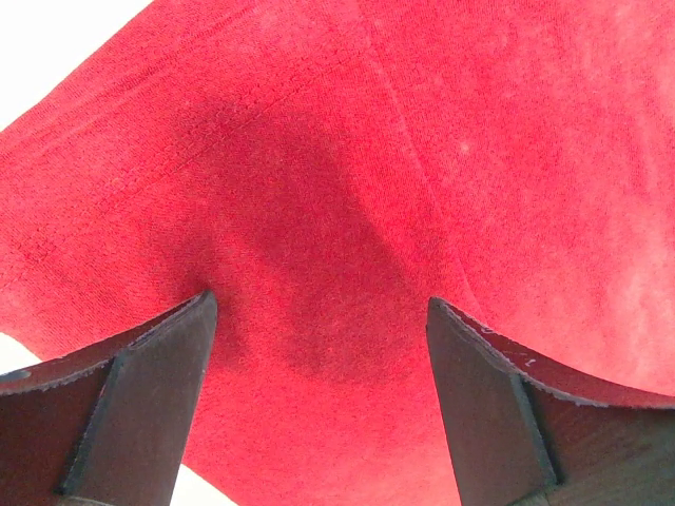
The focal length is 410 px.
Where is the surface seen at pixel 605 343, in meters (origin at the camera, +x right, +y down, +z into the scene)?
(0.135, 0.044, 0.204)

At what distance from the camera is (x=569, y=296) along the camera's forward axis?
187mm

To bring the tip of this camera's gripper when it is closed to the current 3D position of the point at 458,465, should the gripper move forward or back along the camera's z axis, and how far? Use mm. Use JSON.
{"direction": "back", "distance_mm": 38}

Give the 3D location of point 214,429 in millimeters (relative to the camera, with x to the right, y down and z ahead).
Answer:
(-53, 76, 179)

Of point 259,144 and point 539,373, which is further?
point 259,144

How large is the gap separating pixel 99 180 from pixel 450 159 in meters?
0.118

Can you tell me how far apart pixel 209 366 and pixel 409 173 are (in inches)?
4.24

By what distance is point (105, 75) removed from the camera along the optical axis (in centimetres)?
11.7

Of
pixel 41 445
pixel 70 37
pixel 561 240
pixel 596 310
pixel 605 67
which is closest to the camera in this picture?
pixel 41 445

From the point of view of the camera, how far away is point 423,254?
0.533 feet

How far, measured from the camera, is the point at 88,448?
0.075 metres

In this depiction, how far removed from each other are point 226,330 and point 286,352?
0.026 m

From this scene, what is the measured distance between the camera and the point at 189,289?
0.149 m

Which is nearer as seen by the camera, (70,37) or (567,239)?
(70,37)

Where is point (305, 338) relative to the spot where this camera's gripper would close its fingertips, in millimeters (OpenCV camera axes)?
(-7, 16, 19)

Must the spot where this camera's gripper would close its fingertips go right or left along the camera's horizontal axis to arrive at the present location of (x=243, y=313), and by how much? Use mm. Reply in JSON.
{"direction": "left", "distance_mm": 30}

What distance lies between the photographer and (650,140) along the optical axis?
16.1 centimetres

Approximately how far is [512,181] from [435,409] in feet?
0.372

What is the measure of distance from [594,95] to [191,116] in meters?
0.141

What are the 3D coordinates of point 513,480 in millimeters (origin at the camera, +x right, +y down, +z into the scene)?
(33, 42, 76)

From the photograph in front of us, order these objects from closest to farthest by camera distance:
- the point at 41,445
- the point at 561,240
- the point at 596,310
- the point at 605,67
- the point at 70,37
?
the point at 41,445, the point at 70,37, the point at 605,67, the point at 561,240, the point at 596,310

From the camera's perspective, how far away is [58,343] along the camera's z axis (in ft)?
0.487

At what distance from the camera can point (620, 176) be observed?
6.51 inches

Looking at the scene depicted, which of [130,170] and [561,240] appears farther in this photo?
[561,240]

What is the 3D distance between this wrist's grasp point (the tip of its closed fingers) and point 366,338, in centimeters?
3.5

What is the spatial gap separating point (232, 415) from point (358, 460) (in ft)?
0.230

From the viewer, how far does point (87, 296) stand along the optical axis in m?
0.143
